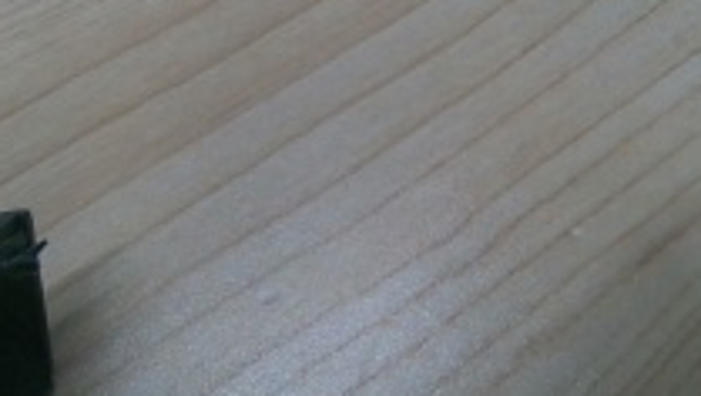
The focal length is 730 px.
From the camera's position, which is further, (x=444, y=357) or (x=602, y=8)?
(x=602, y=8)

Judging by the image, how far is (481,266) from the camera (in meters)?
0.104

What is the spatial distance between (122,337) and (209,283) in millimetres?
14

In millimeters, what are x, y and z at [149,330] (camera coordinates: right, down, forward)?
(-27, 18, 98)

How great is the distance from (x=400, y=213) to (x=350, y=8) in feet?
0.126

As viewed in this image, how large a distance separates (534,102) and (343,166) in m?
0.032

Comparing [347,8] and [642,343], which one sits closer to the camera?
[642,343]

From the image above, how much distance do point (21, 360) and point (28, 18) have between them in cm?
6.6

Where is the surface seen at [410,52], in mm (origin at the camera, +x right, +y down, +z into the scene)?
(10, -24, 119)

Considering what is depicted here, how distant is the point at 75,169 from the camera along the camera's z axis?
0.108m

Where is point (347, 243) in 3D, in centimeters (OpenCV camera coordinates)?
(-0.1, 0.6, 10.5)

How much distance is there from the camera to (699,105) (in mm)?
116

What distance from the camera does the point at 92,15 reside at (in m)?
0.121

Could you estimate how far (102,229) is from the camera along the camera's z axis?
0.342 feet

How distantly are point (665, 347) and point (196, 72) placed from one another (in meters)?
0.080

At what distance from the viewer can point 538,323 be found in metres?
0.100

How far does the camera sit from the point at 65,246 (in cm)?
10.3

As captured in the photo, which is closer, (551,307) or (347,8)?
(551,307)

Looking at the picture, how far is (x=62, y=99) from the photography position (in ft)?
0.372

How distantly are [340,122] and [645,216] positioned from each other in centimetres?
4.7

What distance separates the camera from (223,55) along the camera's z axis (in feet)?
0.387
